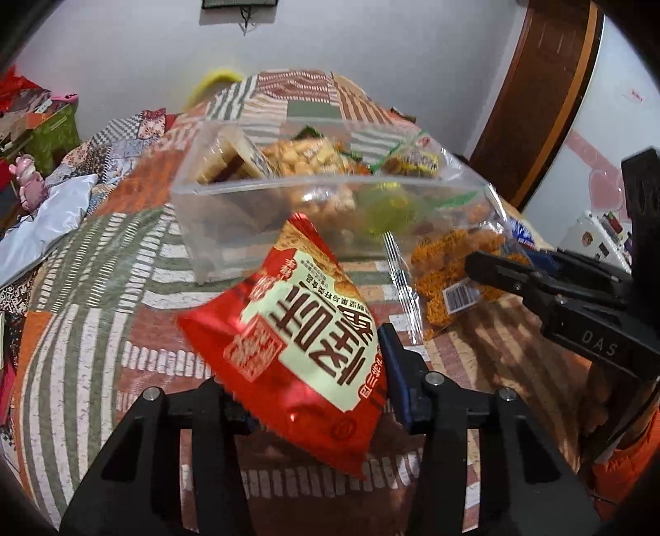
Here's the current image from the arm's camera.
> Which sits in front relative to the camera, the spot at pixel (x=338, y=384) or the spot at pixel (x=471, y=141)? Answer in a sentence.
The spot at pixel (x=338, y=384) sits closer.
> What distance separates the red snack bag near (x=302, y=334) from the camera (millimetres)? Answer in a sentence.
I'd say 79 millimeters.
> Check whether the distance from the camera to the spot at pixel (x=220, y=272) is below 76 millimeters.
nope
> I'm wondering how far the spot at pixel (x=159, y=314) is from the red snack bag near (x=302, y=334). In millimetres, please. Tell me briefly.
approx 124 millimeters
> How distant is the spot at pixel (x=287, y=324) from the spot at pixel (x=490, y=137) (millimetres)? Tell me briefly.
Around 2437 millimeters, point to point.
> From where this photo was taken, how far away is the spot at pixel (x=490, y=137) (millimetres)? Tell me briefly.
Close to 1693 millimeters.
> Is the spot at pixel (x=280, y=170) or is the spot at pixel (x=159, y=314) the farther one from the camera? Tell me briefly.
The spot at pixel (x=280, y=170), I'd say.
